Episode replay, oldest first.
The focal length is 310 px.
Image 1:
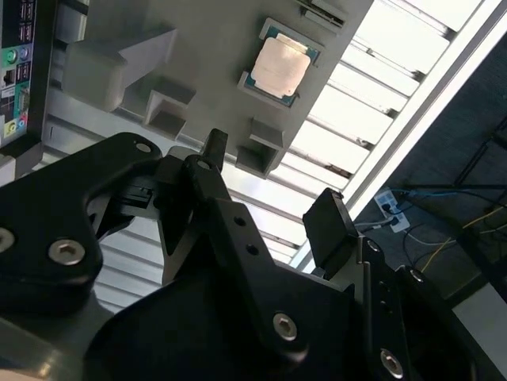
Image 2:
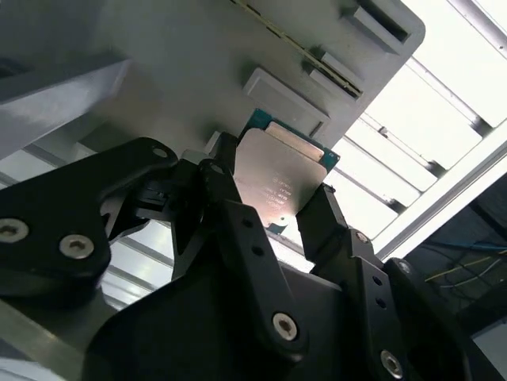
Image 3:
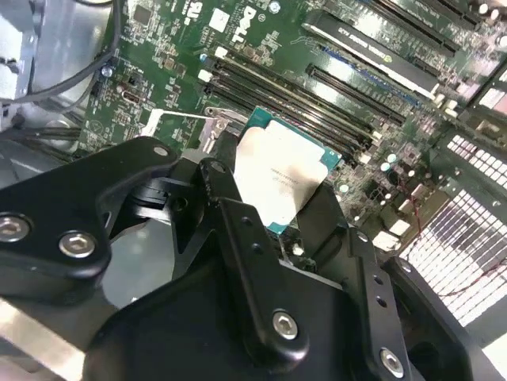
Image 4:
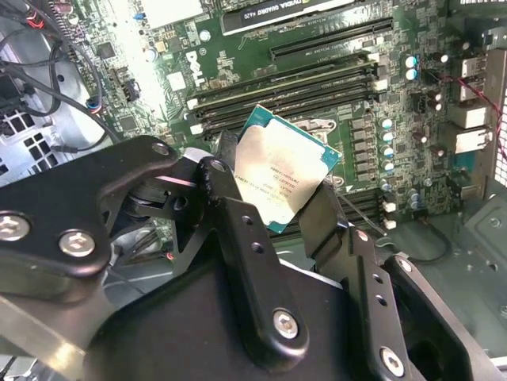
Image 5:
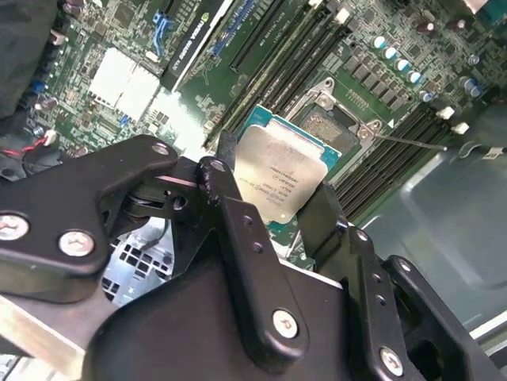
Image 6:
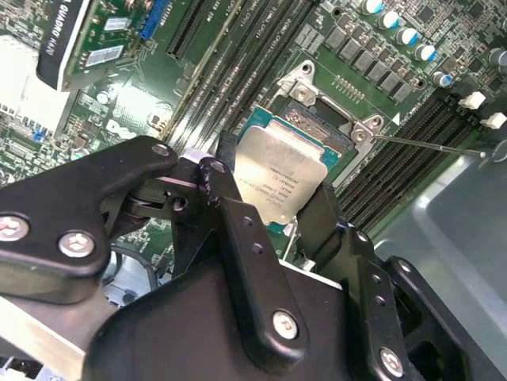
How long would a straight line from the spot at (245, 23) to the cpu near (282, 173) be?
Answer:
I get 0.092 meters.
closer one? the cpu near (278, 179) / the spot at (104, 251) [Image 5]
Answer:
I'd say the spot at (104, 251).
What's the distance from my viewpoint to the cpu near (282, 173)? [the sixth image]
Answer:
0.142 meters, roughly.
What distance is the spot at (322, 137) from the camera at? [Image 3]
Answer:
Estimated at 0.277 meters.
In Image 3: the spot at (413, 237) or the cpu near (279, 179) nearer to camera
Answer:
The cpu near (279, 179) is in front.
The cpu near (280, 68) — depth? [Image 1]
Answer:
Looks like 0.274 meters.
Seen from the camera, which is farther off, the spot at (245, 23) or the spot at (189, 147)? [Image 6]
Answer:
That would be the spot at (189, 147).
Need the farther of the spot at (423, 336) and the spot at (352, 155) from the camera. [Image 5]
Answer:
The spot at (352, 155).
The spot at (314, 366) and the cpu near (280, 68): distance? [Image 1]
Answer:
Roughly 0.254 meters in a straight line.
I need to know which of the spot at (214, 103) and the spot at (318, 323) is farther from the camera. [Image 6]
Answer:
I'd go with the spot at (214, 103).
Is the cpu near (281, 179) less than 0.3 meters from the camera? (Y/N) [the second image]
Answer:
Y
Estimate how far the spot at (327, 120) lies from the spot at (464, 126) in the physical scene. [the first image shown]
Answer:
Looks like 1.102 meters.
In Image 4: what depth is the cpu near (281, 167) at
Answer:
Depth: 0.142 meters.
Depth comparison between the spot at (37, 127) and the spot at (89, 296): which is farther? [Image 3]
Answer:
The spot at (37, 127) is farther.
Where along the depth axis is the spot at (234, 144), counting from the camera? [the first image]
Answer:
0.331 meters, roughly.
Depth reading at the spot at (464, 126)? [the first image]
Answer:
Looks like 1.148 meters.
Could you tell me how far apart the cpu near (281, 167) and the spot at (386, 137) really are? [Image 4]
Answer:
About 0.166 meters, straight-line.
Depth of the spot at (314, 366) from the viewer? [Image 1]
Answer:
It's roughly 0.064 meters from the lens.
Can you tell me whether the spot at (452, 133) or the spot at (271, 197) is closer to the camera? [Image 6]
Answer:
The spot at (271, 197) is the nearer one.
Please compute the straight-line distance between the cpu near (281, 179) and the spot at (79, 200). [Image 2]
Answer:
~0.088 meters
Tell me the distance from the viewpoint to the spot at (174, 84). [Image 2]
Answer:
It's about 0.200 meters away.
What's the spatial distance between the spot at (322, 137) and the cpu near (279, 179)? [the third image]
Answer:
It comes to 0.146 meters.
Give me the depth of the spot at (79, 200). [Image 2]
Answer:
The depth is 0.073 meters.
